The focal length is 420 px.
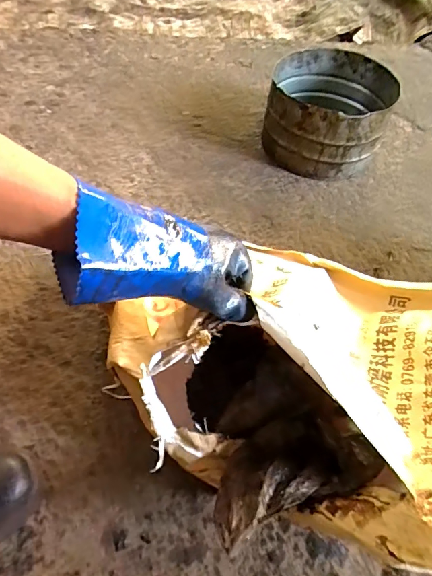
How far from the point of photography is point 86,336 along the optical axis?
62.5cm

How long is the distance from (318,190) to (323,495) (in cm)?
61.5

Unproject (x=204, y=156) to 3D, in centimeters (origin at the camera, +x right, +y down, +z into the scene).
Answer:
(-2.4, -28.7, 90.5)

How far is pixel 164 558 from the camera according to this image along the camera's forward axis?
47.2 centimetres

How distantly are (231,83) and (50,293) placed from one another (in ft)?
2.505

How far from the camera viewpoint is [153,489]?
1.683 feet

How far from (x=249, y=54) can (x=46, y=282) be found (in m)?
0.911

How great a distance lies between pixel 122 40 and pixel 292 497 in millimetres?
1251

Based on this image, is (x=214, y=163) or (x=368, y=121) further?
(x=214, y=163)

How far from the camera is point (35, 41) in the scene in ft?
3.694

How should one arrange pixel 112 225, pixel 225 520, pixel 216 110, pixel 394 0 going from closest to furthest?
pixel 112 225, pixel 225 520, pixel 216 110, pixel 394 0

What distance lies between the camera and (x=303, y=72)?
0.934 meters

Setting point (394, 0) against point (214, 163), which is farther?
point (394, 0)

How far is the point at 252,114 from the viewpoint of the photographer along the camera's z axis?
3.320 ft

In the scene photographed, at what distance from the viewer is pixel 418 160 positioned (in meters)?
0.961

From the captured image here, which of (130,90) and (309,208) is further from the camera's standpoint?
(130,90)

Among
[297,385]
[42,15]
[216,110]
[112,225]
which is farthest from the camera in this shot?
[42,15]

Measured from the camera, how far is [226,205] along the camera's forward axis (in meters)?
0.819

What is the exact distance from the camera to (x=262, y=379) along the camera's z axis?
1.638 feet

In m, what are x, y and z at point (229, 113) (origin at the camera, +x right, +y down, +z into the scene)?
(0.032, -0.423, 1.007)

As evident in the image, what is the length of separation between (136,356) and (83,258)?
17.4 centimetres

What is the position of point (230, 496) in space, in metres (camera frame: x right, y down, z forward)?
(0.014, 0.199, 0.396)

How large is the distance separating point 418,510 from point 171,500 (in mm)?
279
